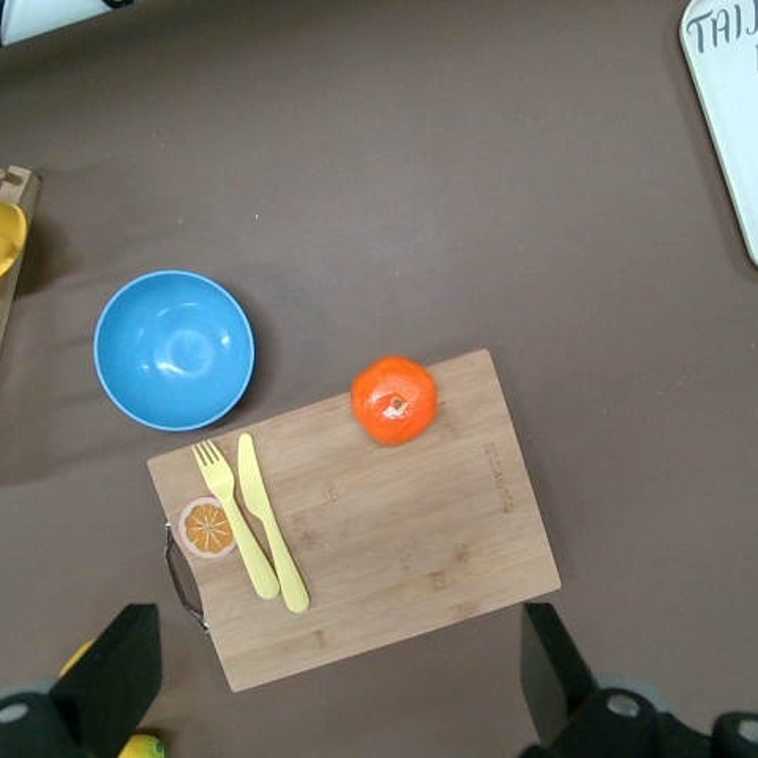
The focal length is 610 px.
is it lined up with the orange located at <395, 395> within 5 cm or not
(Y/N)
Answer: Y
L/R offset to the cutting board located at <416, 537> from the tips? Report lengths in cm. Tell me briefly.
Answer: 4.2 cm right, roughly.
What's the remaining forward stroke to the orange located at <395, 395>? Report lengths in cm. Tell me briefly.
Answer: 33.7 cm along the approach axis.
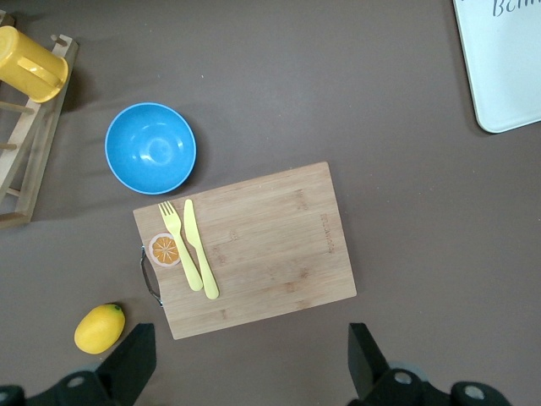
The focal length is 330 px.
L/R offset to the cutting board located at <271, 230> from the tips? Report lengths in cm. Tell me briefly.
Answer: 0.7 cm right, roughly.
What's the remaining forward stroke to the orange located at <162, 247>? Report lengths in cm. Tell me briefly.
Answer: 37.3 cm along the approach axis.
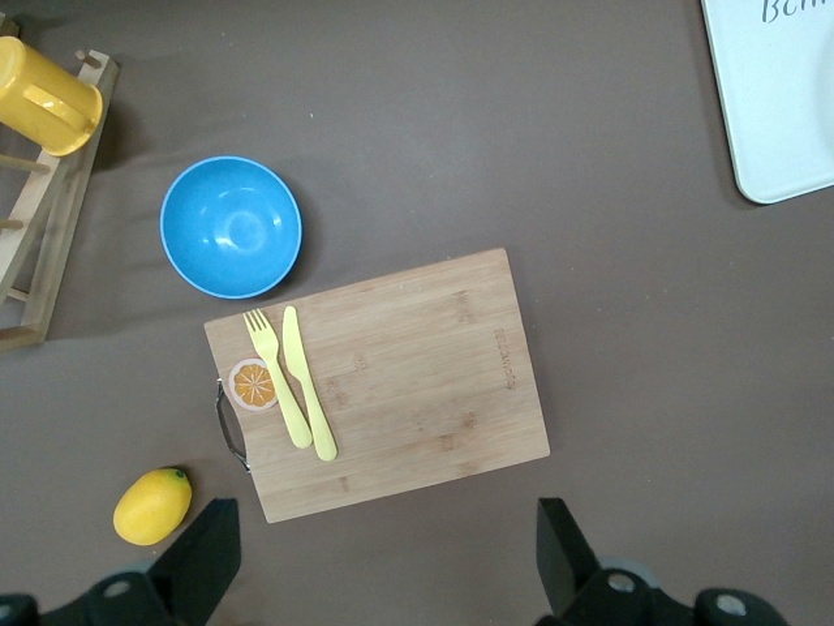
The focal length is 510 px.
L/R offset to the cutting board located at <418, 355> from the tips? Report lengths in cm. Tell me briefly.
Answer: 0.7 cm right, roughly.
What's the remaining forward stroke to the cutting board located at <418, 355>? Report lengths in cm. Tell me briefly.
Answer: 37.8 cm along the approach axis.
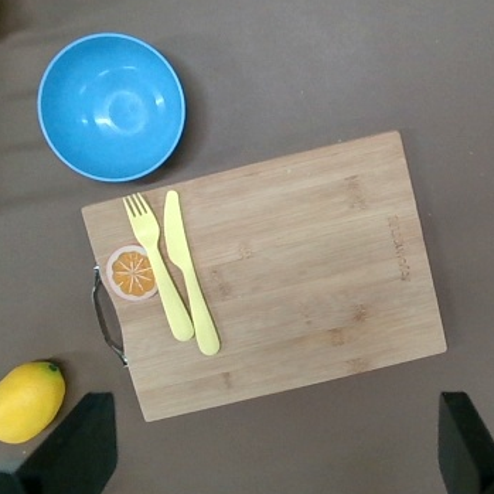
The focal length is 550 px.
L/R offset to the orange located at <130, 276> from the tips? Report lengths in cm. Tell me briefly.
Answer: 17.4 cm left, roughly.
What's the remaining forward stroke to the cutting board located at <306, 244>? Report lengths in cm. Tell me briefly.
Answer: 39.1 cm along the approach axis.
